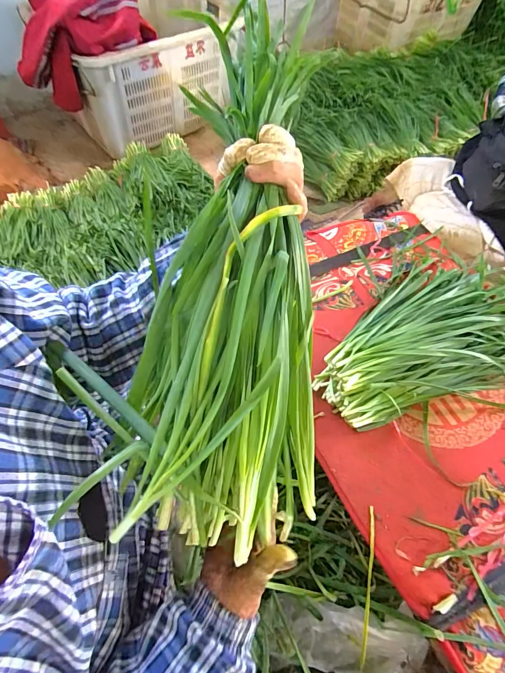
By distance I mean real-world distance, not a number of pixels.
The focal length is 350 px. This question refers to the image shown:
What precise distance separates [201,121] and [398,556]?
1597 mm

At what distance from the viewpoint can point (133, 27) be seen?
1237 mm

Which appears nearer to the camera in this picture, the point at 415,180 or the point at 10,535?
the point at 10,535

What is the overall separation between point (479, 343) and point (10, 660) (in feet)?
2.267

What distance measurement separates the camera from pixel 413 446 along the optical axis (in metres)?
0.549

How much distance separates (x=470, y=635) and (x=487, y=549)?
109 mm

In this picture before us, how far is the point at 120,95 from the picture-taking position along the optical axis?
125.4cm

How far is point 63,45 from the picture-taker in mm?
1160

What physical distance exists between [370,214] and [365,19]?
152.0cm

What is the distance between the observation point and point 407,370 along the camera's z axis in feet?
1.789

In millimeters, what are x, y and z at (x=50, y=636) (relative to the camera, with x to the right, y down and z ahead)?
(-119, 177, 195)

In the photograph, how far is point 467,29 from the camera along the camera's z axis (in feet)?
6.167

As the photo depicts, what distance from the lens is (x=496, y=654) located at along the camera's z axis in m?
0.420

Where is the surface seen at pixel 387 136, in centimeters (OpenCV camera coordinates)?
(52.6, -77.5, 139.5)

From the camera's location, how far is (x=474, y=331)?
1.975 feet

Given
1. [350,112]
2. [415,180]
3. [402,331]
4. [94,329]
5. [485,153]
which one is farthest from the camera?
[350,112]

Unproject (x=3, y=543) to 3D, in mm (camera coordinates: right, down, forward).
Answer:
(-137, 114, 184)

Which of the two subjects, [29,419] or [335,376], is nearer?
[29,419]

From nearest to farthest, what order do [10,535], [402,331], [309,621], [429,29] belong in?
[10,535]
[309,621]
[402,331]
[429,29]

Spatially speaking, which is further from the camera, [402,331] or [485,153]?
[485,153]

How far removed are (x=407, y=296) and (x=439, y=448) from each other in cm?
26.9

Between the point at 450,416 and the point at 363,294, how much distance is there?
0.891 feet

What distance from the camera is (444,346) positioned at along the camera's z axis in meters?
0.575
